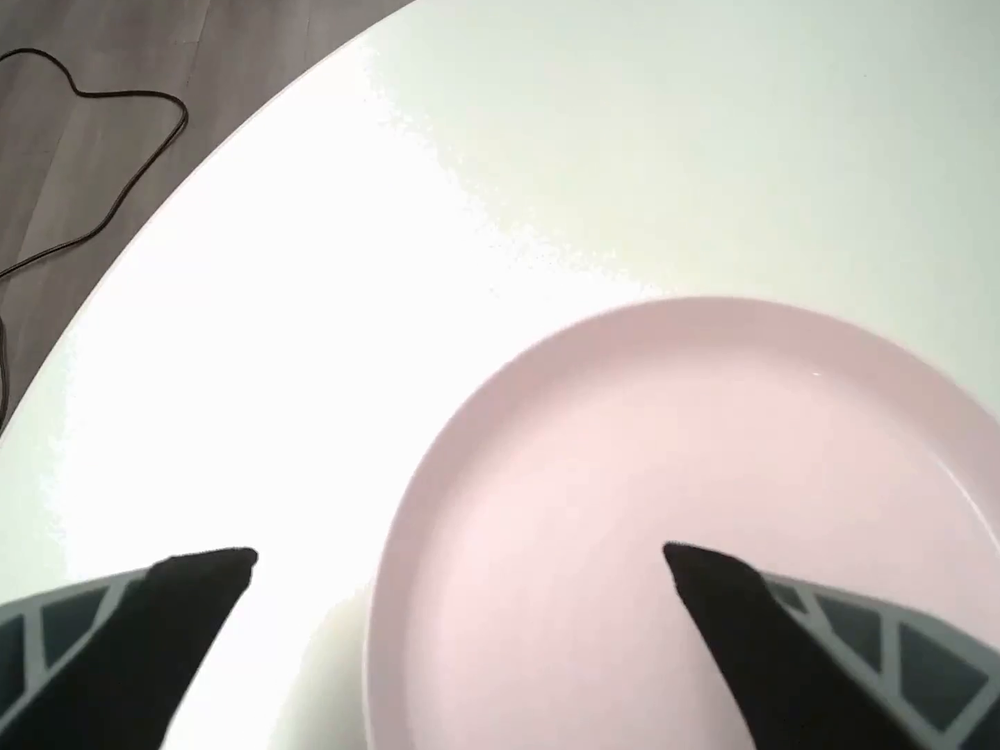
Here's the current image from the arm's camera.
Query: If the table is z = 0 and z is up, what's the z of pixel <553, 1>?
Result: It's 0.0 in up.
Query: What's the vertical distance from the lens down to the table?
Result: The camera is at 6.9 in.
